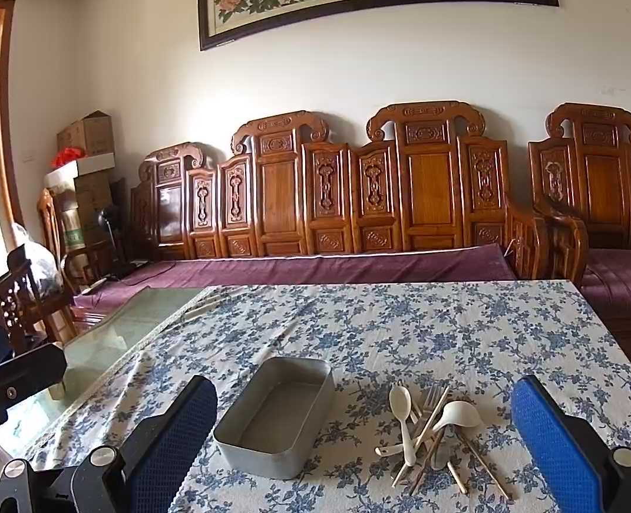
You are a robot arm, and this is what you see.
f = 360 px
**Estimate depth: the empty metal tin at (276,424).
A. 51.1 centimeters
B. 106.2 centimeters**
A. 51.1 centimeters

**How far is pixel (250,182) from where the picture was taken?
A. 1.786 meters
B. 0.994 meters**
A. 1.786 meters

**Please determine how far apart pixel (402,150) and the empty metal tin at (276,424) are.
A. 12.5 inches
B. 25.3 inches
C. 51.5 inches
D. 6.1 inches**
C. 51.5 inches

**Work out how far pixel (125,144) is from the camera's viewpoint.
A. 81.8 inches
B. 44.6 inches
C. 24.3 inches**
A. 81.8 inches

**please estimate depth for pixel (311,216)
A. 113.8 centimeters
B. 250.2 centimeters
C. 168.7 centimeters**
C. 168.7 centimeters

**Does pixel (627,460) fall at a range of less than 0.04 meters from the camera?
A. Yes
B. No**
B. No

